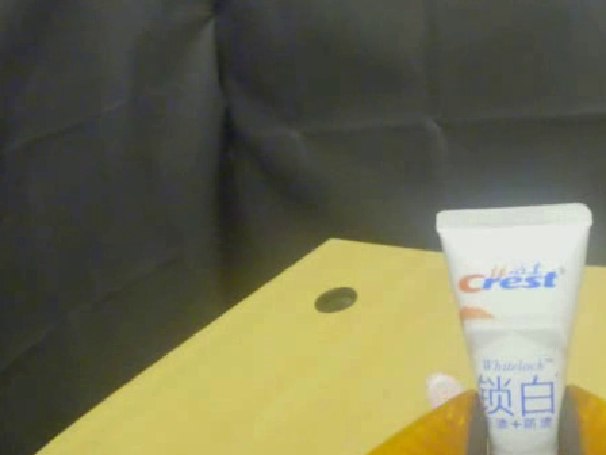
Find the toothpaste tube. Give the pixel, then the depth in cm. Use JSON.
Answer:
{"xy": [520, 356], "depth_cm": 10.2}

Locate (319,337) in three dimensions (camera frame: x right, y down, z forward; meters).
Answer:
(0.011, 0.132, 0.460)

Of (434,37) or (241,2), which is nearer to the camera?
(434,37)

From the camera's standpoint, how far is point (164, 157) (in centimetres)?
82.0

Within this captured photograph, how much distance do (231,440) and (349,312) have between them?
0.217m

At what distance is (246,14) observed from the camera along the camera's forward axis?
784 mm

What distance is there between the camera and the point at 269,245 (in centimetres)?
94.3

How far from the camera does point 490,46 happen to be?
46.4 cm

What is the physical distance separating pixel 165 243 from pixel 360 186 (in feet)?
1.361

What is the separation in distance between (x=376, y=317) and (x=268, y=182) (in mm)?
484

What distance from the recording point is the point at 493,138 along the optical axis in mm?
505

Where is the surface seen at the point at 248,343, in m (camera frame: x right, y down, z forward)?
(-0.074, 0.147, 0.496)

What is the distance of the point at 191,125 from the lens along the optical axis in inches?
33.42

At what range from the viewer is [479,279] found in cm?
9.8

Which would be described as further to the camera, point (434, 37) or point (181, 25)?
point (181, 25)

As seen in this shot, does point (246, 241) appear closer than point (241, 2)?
No

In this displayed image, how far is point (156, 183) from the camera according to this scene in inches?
32.15

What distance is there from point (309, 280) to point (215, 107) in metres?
0.491
